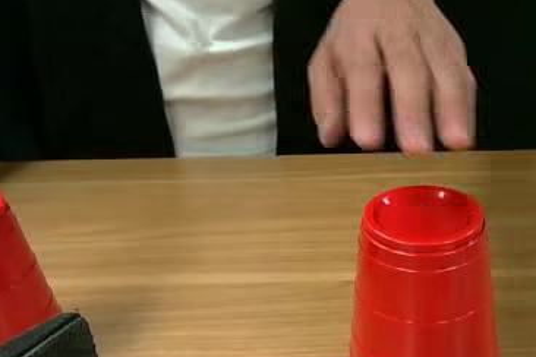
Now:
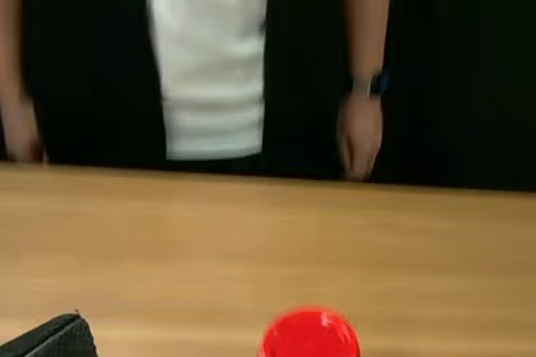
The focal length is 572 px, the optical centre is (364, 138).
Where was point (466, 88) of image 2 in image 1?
[519, 77]
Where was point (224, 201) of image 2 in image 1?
[273, 170]
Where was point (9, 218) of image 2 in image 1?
[51, 195]
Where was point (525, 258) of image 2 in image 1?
out of view
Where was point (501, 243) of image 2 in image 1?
out of view
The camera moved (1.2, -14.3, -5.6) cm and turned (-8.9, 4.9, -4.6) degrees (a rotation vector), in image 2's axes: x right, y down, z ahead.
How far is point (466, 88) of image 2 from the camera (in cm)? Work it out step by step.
Same point in image 1: (519, 77)
Lens distortion: small
With the camera's turn undone = (519, 77) rotated by (8.9, -4.9, 4.6) degrees = (479, -2)
Disparity in y = -2 - 88 = -90 px
Pixels from centre = -2 - 138 = -140 px
Depth = (focal length · move down - pixels from centre · move ahead) / disparity = (572 · (-14.3) - (-140) · (-5.6)) / (-90) = (-8179.6 - 784) / (-90) = -8963.6 / (-90) = 99.6 cm
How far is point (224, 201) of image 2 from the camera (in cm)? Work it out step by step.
Same point in image 1: (273, 170)
Lens distortion: small
With the camera's turn undone = (273, 170) rotated by (8.9, -4.9, 4.6) degrees = (223, 71)
Disparity in y = 71 - 201 = -130 px
Pixels from centre = 71 - 138 = -67 px
Depth = (focal length · move down - pixels from centre · move ahead) / disparity = (572 · (-14.3) - (-67) · (-5.6)) / (-130) = (-8179.6 - 375.2) / (-130) = -8554.8 / (-130) = 65.8 cm
